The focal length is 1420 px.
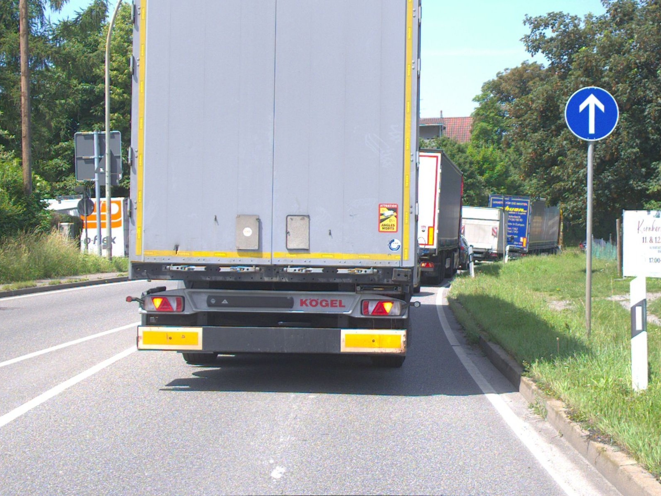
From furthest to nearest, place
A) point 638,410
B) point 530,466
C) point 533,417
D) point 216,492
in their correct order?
point 533,417 > point 638,410 > point 530,466 > point 216,492

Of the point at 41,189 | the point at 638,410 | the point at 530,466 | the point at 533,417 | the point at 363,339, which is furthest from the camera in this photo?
the point at 41,189

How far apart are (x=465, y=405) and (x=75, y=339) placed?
7577mm

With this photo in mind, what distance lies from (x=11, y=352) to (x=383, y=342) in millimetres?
5602

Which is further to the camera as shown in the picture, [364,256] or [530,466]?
[364,256]

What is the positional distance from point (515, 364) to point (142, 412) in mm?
4739

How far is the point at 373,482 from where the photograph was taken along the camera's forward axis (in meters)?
8.45

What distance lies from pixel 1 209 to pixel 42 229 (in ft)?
11.8

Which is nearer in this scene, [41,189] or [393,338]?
[393,338]

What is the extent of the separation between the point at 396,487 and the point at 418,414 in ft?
11.0

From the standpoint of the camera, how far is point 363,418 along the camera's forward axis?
11247 mm

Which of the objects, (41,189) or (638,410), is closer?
(638,410)

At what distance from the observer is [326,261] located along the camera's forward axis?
40.4ft

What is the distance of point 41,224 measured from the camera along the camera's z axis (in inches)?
1535

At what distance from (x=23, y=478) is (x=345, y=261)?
4.57m

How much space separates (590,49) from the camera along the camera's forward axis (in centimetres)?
5009

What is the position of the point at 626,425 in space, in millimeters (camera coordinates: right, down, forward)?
(1963, 1167, 9397)

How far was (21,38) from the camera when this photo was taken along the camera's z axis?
44.9 m

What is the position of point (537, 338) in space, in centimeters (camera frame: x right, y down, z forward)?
(240, 104, 1643)

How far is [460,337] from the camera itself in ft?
64.7

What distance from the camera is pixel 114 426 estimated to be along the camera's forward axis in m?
10.5

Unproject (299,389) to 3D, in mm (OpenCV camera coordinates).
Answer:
(-284, 1269, 12831)

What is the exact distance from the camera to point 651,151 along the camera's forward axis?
40744mm
